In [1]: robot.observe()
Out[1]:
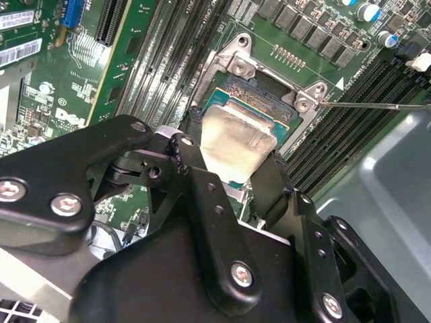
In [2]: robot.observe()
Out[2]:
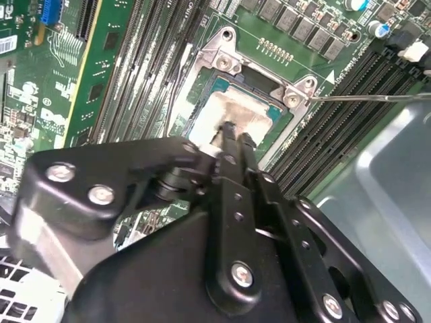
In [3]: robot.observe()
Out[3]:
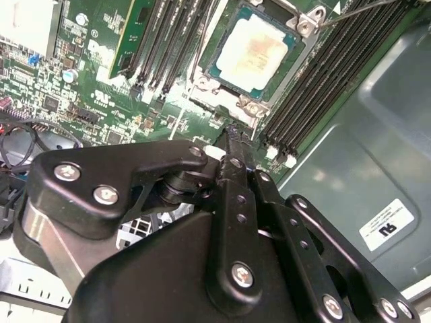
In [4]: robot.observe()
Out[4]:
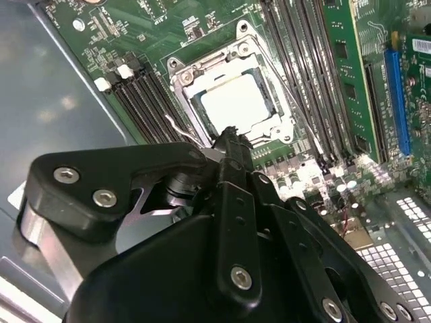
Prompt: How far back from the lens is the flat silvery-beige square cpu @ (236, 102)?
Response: 20.3 cm.

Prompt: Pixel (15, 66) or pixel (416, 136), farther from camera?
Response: Pixel (416, 136).

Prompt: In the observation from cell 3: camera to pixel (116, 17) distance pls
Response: 19.1 cm.

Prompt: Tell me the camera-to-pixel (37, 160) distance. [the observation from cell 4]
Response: 6.9 cm.

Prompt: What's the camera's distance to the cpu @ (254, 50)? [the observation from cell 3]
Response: 19.4 cm.

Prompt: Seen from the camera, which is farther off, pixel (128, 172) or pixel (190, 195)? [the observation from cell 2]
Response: Pixel (190, 195).

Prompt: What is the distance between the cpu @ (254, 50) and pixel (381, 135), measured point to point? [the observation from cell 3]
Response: 10.6 cm.

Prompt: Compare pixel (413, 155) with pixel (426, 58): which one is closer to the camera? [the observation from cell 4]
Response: Pixel (426, 58).

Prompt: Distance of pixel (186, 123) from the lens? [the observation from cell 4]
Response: 22.2 cm.

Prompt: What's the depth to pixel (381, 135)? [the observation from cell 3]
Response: 17.8 cm.

